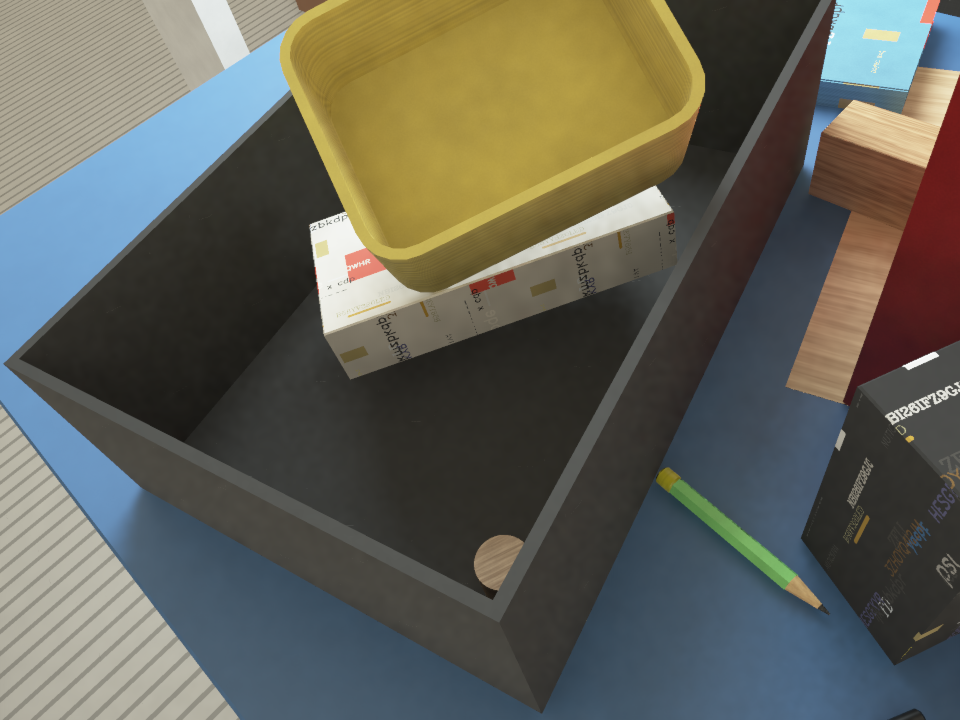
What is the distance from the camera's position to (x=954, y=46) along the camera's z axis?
549 millimetres

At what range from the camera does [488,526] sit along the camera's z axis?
383 mm

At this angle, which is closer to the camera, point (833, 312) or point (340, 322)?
point (340, 322)

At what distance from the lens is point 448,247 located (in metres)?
0.327

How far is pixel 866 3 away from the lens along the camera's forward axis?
1.852ft

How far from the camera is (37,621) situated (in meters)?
1.445

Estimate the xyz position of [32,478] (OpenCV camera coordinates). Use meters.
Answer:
(-0.972, 0.257, 1.656)

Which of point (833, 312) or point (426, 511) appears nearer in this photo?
point (426, 511)

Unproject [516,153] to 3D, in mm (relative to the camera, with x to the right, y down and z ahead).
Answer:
(18, -103, 381)

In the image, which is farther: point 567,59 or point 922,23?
point 922,23

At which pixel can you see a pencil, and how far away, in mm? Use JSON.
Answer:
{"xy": [737, 537], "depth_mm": 352}

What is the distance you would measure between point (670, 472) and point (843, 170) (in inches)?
8.78

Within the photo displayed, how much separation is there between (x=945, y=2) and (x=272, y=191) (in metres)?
0.830

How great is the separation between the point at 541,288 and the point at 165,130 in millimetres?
443

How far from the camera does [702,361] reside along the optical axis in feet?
1.321

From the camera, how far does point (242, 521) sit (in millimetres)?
343

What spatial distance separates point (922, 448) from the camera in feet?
0.788

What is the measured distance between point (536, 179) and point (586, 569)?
0.187m
